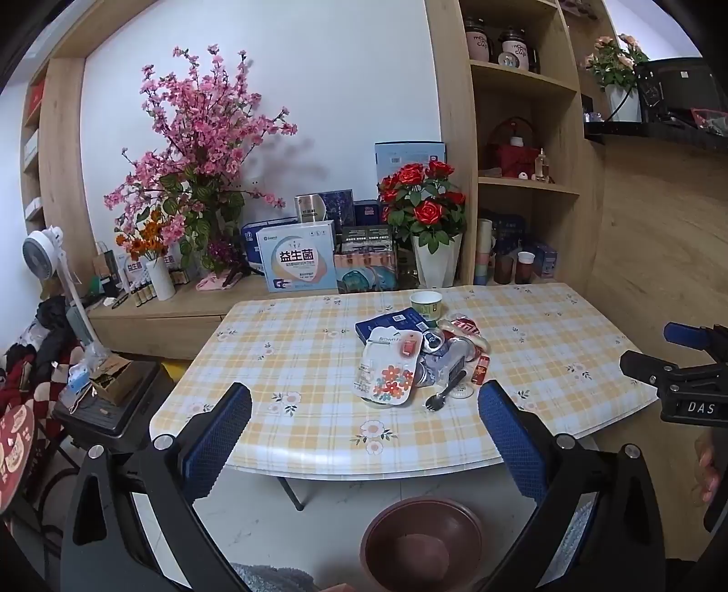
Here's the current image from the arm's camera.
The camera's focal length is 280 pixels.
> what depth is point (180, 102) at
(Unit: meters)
Somewhere near 0.69 meters.
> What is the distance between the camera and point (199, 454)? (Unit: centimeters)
Its depth is about 6 centimeters.
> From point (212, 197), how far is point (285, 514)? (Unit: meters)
approx 1.20 meters
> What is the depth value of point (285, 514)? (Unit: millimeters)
Maybe 675 millimeters.
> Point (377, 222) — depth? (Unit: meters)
About 1.06 meters.
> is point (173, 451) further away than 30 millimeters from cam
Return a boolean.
True
